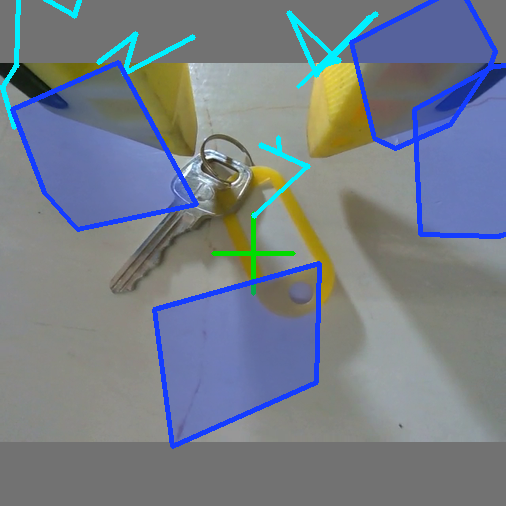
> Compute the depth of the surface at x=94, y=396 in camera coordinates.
7.9 centimetres
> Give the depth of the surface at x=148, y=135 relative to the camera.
7.6 centimetres
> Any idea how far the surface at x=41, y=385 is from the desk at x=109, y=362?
1.9 centimetres
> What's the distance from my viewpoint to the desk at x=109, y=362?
8.2 centimetres
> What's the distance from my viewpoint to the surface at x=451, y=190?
9.1 centimetres
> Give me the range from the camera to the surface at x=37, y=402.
8.0 centimetres
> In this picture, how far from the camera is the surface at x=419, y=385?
7.3 centimetres
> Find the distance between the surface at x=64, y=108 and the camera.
6.4 centimetres
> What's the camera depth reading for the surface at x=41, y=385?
8.2 centimetres
